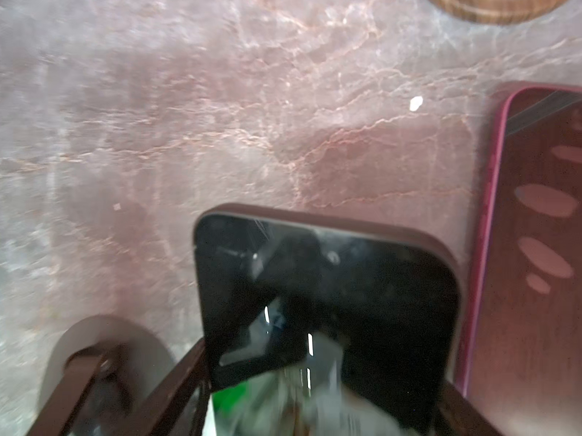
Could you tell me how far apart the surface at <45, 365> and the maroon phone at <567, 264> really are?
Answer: Approximately 264 millimetres.
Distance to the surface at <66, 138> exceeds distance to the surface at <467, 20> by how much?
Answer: Approximately 34 millimetres.
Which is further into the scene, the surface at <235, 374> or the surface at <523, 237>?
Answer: The surface at <523, 237>.
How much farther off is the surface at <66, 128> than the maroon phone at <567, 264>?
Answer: Approximately 54 millimetres.
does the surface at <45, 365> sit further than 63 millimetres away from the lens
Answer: Yes.
